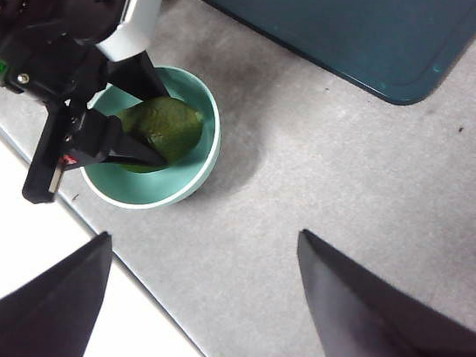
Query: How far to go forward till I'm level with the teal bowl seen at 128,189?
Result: 18.6 centimetres
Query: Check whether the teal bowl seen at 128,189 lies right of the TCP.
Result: nope
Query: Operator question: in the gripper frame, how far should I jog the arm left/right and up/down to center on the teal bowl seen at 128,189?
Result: left: 6.3 centimetres, down: 7.7 centimetres
